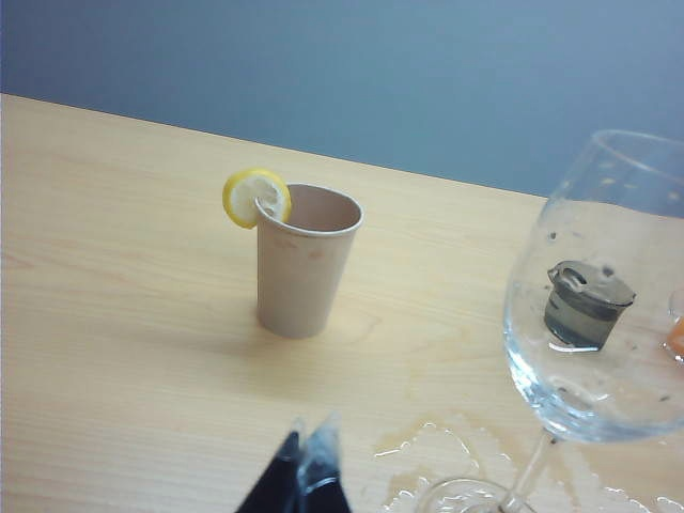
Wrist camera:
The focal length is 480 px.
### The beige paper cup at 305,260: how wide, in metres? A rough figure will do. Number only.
0.06

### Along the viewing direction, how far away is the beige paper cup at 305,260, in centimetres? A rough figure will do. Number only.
31

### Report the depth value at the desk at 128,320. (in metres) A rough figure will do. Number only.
0.33

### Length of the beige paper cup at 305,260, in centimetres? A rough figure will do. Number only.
11

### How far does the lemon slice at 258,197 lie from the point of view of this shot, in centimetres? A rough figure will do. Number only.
32

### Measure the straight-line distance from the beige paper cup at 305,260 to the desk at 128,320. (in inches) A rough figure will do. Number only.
5

